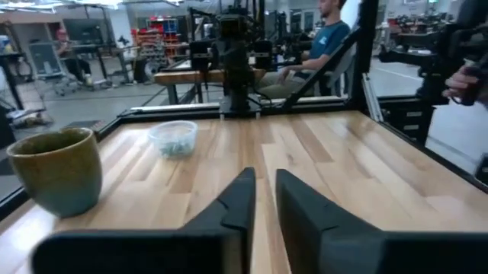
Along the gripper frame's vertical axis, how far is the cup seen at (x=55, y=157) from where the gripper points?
8.1 centimeters down.
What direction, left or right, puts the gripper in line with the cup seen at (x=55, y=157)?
Left.
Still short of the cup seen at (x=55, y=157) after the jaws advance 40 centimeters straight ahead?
No.
